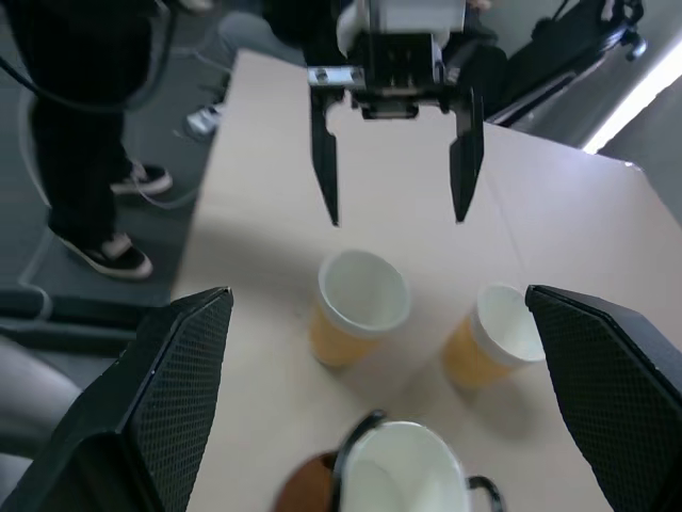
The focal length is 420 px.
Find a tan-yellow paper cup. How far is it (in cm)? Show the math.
Location: (363, 293)
Edges: (353, 362), (370, 253)
Size in pixels = sqrt((370 - 353)^2 + (362 - 253)^2) = 110 px
Physical size: about 9.3 cm
Depth = focal length * physical size / size in pixels = 420 * 9.3 / 110 = 35.5 cm
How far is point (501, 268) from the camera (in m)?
0.52
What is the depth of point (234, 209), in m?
0.45
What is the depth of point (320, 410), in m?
0.34
